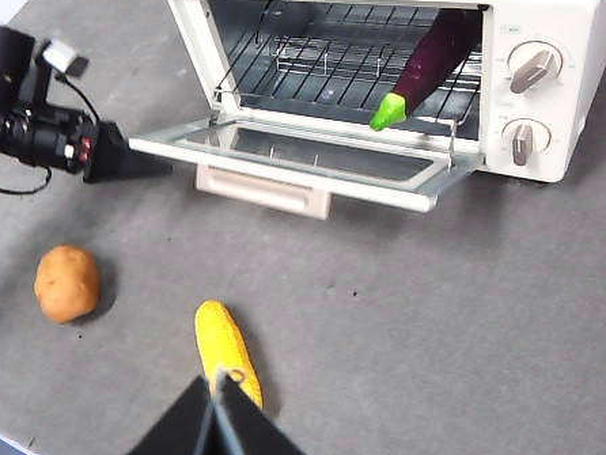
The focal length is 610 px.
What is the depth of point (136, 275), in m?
0.653
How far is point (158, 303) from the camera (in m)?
0.623
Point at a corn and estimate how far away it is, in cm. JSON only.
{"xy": [222, 348], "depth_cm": 52.2}
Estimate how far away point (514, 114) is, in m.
0.492
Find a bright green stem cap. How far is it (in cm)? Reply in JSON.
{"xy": [390, 112], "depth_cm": 52.7}
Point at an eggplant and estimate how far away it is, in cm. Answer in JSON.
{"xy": [454, 33], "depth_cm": 52.6}
